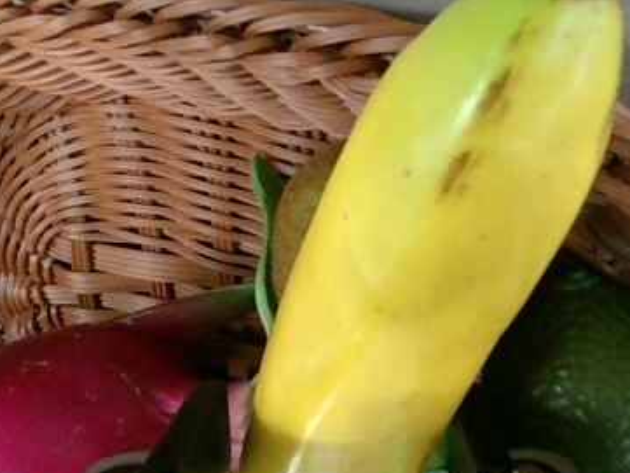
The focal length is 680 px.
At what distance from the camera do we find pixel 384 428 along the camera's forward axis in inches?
4.77

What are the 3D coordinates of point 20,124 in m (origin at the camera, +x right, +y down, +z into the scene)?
(-0.109, -0.042, 0.258)

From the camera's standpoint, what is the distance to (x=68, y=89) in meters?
0.229

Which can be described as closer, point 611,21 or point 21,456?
point 611,21

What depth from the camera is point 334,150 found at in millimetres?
169

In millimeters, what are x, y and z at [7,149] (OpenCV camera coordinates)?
(-118, -34, 270)

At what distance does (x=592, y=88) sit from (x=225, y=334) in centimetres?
18.4

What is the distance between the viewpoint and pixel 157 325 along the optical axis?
236 mm

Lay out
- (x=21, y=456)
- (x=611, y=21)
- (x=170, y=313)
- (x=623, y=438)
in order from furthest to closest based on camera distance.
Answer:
(x=170, y=313)
(x=21, y=456)
(x=623, y=438)
(x=611, y=21)

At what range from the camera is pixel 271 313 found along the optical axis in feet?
0.642

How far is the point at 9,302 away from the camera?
11.56 inches

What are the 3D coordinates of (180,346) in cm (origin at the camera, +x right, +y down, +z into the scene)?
(-4.4, 3.6, 23.6)

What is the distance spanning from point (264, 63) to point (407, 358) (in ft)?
0.242

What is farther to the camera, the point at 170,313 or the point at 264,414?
the point at 170,313

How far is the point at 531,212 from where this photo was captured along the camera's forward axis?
98 mm

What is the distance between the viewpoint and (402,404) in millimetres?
119

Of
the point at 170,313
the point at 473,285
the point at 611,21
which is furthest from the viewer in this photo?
the point at 170,313

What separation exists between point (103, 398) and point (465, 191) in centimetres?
14.6

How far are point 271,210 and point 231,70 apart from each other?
5.1cm

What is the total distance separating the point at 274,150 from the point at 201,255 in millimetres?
54

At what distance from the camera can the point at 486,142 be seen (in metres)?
0.090

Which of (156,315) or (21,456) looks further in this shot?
(156,315)
